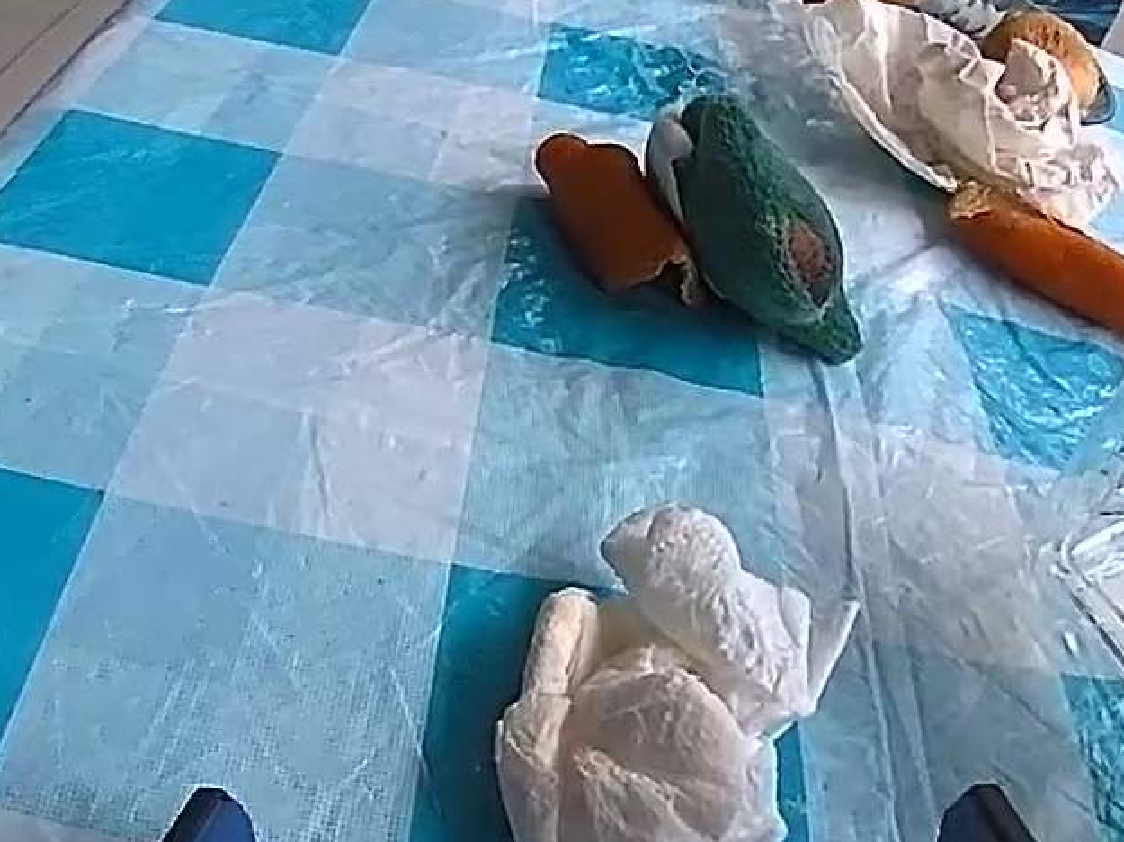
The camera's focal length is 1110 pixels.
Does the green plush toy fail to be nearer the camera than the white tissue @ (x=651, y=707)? yes
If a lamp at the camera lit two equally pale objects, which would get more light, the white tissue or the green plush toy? the white tissue
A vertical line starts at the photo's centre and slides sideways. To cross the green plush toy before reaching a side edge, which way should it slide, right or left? right
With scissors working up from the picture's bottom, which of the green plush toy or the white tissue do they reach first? the white tissue
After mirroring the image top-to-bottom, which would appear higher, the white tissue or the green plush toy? the white tissue
